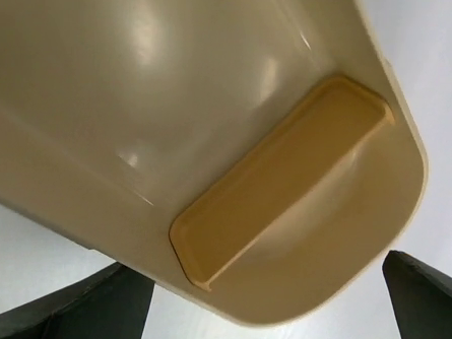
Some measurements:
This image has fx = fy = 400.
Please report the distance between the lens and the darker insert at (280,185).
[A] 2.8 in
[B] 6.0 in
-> B
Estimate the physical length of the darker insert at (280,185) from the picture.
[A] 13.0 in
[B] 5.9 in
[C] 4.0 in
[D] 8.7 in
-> C
